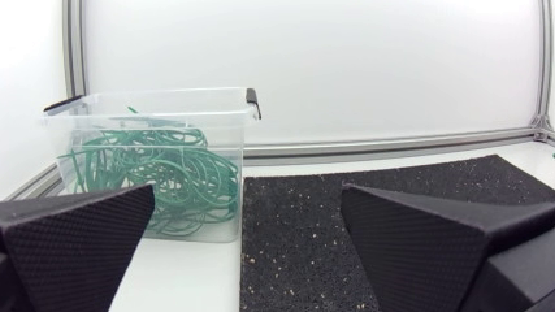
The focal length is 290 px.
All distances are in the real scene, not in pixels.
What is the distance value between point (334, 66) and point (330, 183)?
26.1 centimetres

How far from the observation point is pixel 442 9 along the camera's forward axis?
1.898 feet

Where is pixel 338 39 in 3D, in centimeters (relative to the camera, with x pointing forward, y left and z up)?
(58.5, -13.5, 24.3)

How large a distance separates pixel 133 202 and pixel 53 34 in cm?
61.0

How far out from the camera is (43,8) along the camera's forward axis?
1.287ft

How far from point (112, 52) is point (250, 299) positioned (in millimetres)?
568

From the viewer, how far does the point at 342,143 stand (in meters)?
0.64

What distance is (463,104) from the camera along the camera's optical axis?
0.67m

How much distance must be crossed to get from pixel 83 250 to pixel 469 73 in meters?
0.84

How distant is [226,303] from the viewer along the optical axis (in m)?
0.27

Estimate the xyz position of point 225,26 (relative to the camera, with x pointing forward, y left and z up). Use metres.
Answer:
(0.553, 0.104, 0.263)

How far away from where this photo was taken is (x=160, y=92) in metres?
0.44

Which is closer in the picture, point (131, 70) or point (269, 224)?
point (269, 224)

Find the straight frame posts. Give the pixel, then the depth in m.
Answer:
[77, 7], 0.463 m

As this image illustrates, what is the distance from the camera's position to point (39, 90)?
424 millimetres

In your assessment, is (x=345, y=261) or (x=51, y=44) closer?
(x=345, y=261)

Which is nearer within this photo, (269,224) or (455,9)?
(269,224)

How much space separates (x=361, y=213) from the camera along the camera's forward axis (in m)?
0.10
